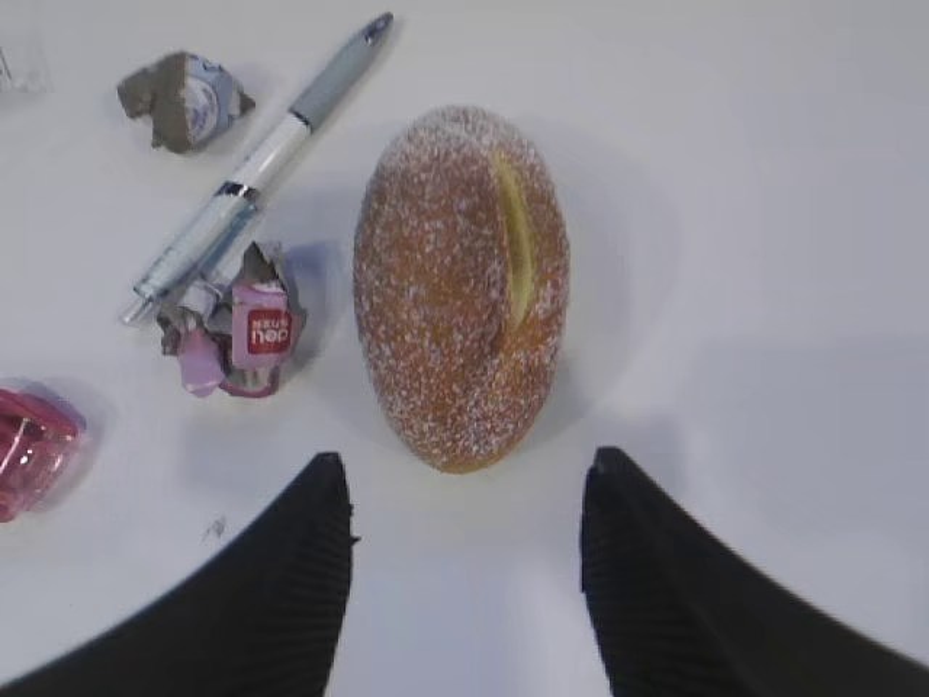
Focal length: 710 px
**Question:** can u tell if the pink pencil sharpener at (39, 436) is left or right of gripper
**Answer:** Left.

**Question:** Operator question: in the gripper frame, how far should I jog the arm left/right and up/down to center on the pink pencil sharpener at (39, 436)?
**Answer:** 13.2 centimeters to the left, 5.4 centimeters down.

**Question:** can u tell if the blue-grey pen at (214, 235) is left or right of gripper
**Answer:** Left.

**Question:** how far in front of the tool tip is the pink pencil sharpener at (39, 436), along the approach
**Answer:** 9.6 centimeters.

